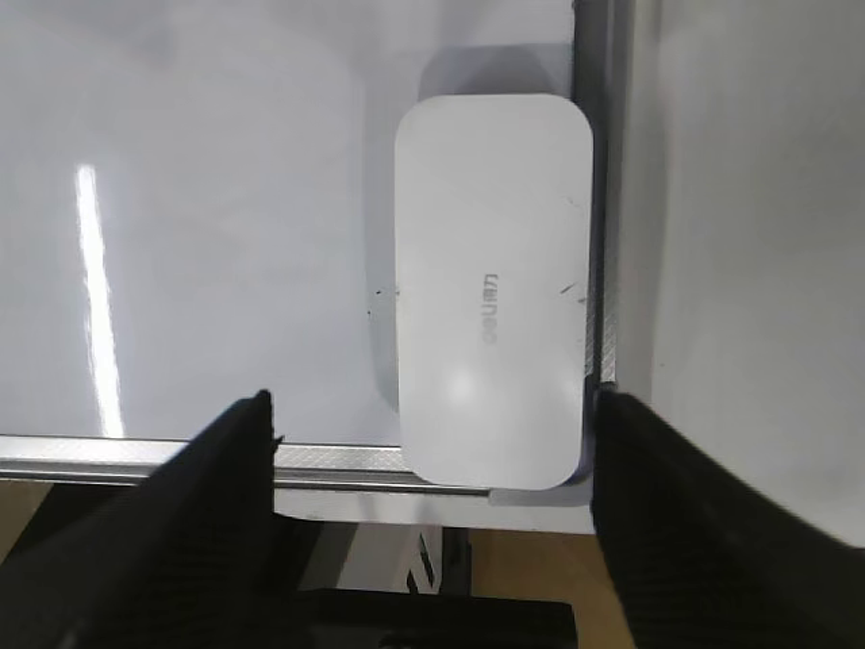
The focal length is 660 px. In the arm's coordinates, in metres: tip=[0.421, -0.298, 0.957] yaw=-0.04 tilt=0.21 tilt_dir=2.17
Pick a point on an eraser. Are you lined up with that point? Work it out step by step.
Eraser: at (493, 291)
Going straight down, the gripper lands at: (461, 302)
Offset right in the image: about 0.010 m
Offset up in the image: about 0.004 m
Image right, in the arm's axes = (cos(yaw), sin(yaw)) = (cos(-0.04), sin(-0.04)) = (0.999, -0.040)
Image up, in the arm's axes = (-sin(yaw), cos(yaw)) = (0.040, 0.999)
Move = offset right * image right + offset up * image up = 0.010 * (0.999, -0.040) + 0.004 * (0.040, 0.999) = (0.010, 0.004) m
Goal = tip + move = (0.421, -0.298) + (0.010, 0.004) = (0.431, -0.294) m
Length of the move = sqrt(0.010^2 + 0.004^2) = 0.011 m
Lined up (within 0.02 m)? 0.011 < 0.02, so yes
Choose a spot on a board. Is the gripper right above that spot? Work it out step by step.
Board: at (203, 203)
Going straight down, the gripper lands at: (461, 302)
Offset right in the image: about -0.100 m
Offset up in the image: about 0.026 m
Image right, in the arm's axes = (cos(yaw), sin(yaw)) = (cos(-0.04), sin(-0.04)) = (0.999, -0.040)
Image up, in the arm's axes = (-sin(yaw), cos(yaw)) = (0.040, 0.999)
Move = offset right * image right + offset up * image up = -0.100 * (0.999, -0.040) + 0.026 * (0.040, 0.999) = (-0.099, 0.030) m
Goal = tip + move = (0.421, -0.298) + (-0.099, 0.030) = (0.322, -0.268) m
Length of the move = sqrt((-0.099)^2 + 0.030^2) = 0.103 m
Lined up (within 0.02 m)? 0.103 >= 0.02, so no
